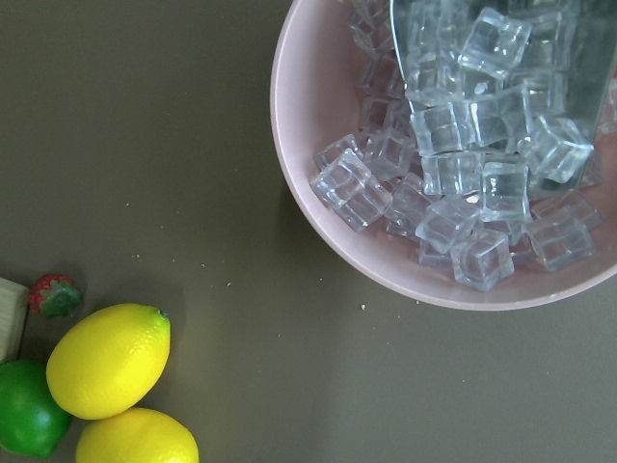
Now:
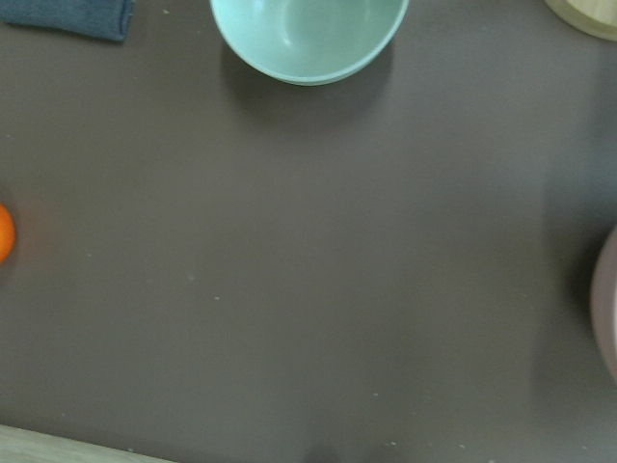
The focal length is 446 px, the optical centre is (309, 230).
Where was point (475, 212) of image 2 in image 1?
[248, 22]
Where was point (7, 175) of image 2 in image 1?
out of view
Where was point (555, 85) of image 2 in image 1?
out of view
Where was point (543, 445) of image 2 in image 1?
[284, 272]
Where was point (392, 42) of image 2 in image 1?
out of view
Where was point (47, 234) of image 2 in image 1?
out of view
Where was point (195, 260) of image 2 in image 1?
out of view
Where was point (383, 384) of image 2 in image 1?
[139, 195]
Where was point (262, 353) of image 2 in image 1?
[28, 153]
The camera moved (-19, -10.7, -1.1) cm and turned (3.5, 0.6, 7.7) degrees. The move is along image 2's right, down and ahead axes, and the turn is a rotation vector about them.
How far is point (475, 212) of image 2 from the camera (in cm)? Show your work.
Match in image 1: (248, 22)
Lens distortion: small
Without the rotation = (248, 22) rotated by (-3.5, -0.6, -7.7) degrees = (220, 64)
Parallax in x = 220 - 475 = -255 px
Pixels from centre = 220 - 309 = -89 px
Depth = (focal length * move right - pixels from centre * move ahead) / parallax = (446 * (-19) - (-89) * (-1.1)) / (-255) = (-8474 - 97.9) / (-255) = -8571.9 / (-255) = 33.6 cm
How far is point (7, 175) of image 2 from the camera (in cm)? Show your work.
Match in image 1: out of view, so can't triangulate
Estimated depth ~ 38.4 cm
